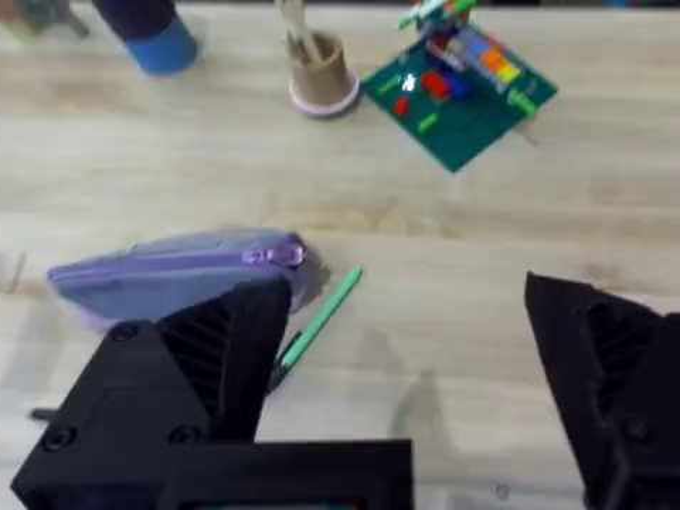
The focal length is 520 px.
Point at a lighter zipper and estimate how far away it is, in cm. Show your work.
Location: (203, 259)
Edges: (52, 287), (314, 265)
Size in the image = sqrt((314 - 52)**2 + (287 - 265)**2) = 263 px
True size ~ 22.8 cm
Depth = focal length * true size / size in the image = 520 * 22.8 / 263 = 45.1 cm
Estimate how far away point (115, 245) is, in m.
0.54
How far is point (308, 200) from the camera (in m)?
0.54
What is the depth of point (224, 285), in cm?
43.5
